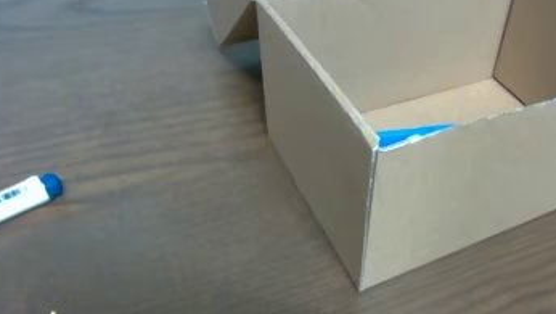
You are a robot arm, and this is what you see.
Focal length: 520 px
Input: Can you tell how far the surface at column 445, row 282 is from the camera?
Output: About 263 millimetres
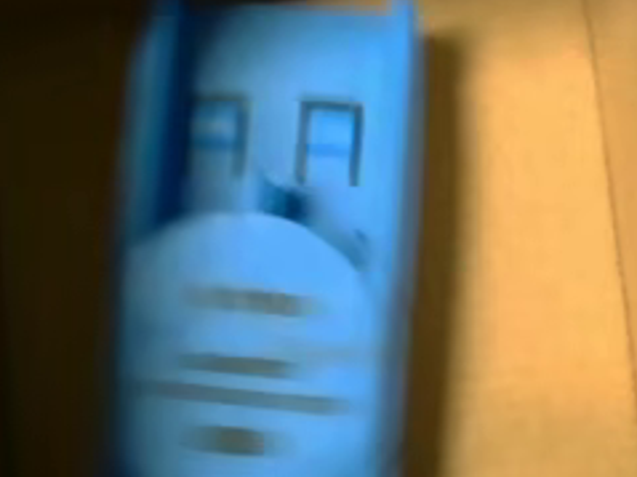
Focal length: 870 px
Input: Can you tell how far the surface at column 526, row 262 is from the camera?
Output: About 184 millimetres
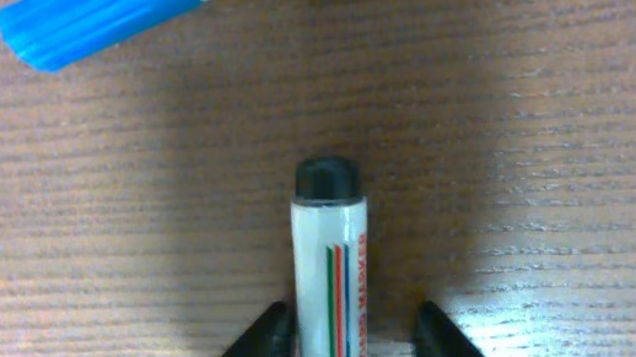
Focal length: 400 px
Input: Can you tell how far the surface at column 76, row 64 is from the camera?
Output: About 100 millimetres
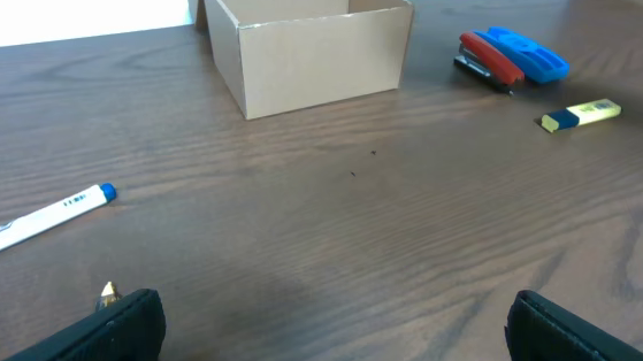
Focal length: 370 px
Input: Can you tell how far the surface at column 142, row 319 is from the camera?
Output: About 88 millimetres
